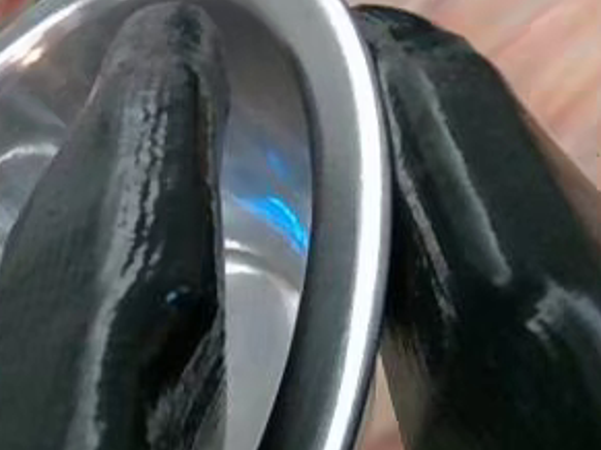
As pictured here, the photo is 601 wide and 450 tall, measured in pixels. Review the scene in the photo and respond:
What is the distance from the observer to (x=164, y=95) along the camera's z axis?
0.072m

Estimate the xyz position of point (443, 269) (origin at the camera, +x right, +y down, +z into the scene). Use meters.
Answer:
(0.011, 0.003, 0.066)

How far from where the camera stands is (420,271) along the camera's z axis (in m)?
0.067

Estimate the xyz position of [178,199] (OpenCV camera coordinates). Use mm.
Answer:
(-9, -2, 63)

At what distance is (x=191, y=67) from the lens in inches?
3.10

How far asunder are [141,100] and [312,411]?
29 mm

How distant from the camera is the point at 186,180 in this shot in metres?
0.065

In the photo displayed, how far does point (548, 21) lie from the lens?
1.149 ft

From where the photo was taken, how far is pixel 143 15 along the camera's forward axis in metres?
0.094

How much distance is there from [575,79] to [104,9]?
0.745 ft

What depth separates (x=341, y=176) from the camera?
0.072m

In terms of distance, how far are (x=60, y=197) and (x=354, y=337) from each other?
2.5 cm

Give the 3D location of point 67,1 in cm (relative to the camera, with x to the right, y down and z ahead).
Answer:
(-4.1, -3.9, 13.7)

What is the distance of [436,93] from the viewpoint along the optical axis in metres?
0.073

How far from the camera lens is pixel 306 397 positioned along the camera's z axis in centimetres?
6.6
